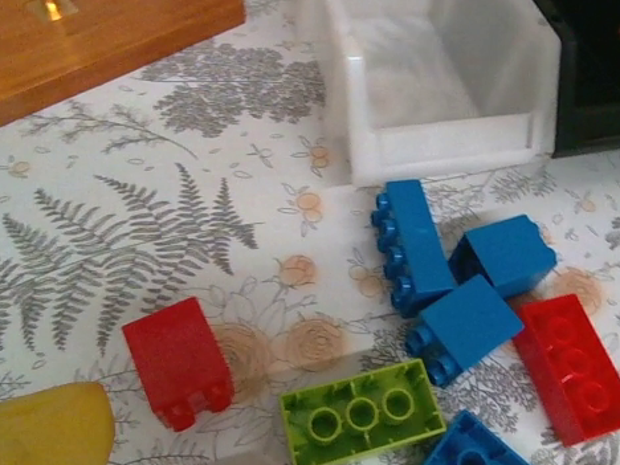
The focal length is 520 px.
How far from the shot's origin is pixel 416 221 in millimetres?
253

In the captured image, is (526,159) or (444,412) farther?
(526,159)

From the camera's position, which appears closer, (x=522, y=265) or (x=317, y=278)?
(x=522, y=265)

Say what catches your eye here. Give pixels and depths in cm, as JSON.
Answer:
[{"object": "orange board", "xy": [48, 27], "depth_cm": 32.8}, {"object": "desk", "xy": [129, 229], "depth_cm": 27.7}]

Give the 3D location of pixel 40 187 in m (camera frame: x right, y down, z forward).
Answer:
(-0.143, -0.024, 0.287)

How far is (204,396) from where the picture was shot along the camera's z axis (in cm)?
21.2

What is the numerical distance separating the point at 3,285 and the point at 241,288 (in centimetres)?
11.1

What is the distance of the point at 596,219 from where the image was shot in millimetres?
300

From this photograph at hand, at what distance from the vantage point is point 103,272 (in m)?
0.26

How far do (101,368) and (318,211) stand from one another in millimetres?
132

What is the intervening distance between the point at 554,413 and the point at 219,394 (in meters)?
0.15

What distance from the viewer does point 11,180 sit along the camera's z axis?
288 mm

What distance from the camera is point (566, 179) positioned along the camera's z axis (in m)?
0.32

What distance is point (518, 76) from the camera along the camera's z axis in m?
0.30

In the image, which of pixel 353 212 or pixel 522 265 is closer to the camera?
pixel 522 265

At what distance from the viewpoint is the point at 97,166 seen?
297 mm

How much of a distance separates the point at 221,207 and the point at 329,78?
0.360ft

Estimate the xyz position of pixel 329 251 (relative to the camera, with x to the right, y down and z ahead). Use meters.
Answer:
(0.011, 0.010, 0.278)
